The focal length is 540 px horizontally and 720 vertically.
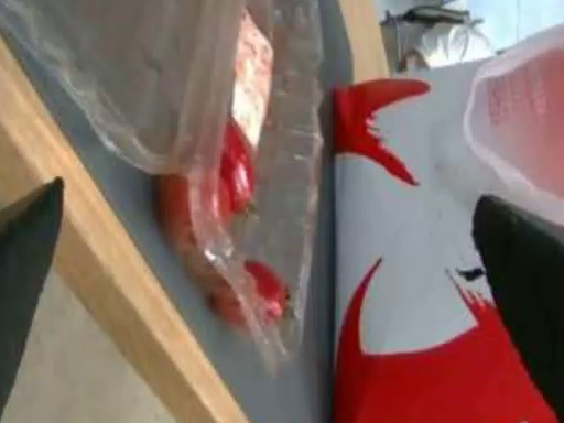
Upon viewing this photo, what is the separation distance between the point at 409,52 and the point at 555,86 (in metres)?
1.849

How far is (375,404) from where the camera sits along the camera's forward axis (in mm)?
344

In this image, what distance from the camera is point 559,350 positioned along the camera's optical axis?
0.103m

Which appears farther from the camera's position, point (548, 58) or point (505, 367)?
point (548, 58)

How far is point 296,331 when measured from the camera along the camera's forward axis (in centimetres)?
23.5

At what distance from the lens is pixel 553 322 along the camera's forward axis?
10.4 cm

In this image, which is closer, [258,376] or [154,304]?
[154,304]

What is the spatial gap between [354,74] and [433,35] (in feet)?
5.721

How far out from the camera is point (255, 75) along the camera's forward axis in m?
0.265

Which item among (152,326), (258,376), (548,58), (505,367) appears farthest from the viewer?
(548,58)

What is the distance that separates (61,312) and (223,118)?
1059 millimetres

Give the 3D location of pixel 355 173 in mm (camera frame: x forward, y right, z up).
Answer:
(427, 56, 22)

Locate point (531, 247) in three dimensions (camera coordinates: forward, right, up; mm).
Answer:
(109, 48, -5)

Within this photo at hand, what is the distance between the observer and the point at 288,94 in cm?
28.5

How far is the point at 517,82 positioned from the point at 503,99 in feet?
0.040

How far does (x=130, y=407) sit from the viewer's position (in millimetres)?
1325

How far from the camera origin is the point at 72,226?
0.513ft

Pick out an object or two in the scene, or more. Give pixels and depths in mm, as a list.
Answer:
- red fruit [230, 179]: 202 mm
